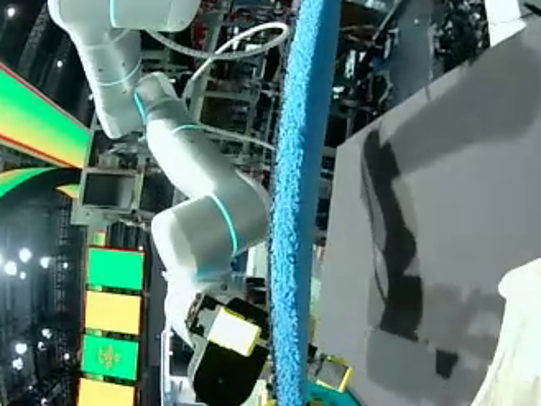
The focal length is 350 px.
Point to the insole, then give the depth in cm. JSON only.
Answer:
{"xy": [288, 181], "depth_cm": 7.0}

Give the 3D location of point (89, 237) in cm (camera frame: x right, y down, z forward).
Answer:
(-373.6, 53.3, 648.9)

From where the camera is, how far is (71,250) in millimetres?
6319

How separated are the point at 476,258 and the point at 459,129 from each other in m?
0.192

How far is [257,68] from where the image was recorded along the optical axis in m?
2.678

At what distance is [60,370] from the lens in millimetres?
5745

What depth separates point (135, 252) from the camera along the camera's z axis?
21.393 ft

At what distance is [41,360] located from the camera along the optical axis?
5.382 metres

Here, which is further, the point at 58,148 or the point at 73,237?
the point at 73,237

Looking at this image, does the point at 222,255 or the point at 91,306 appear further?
the point at 91,306

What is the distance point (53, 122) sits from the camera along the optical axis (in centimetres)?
489.0

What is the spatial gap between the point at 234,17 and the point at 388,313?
264.2 cm

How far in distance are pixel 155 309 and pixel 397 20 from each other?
6215 millimetres

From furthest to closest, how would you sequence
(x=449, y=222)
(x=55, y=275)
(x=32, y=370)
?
(x=55, y=275) → (x=32, y=370) → (x=449, y=222)

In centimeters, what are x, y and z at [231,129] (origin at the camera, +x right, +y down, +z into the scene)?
(-29.5, -55.3, 254.0)

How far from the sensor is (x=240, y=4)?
2.492 metres

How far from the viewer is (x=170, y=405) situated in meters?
5.850

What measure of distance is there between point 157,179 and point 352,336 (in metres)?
2.178
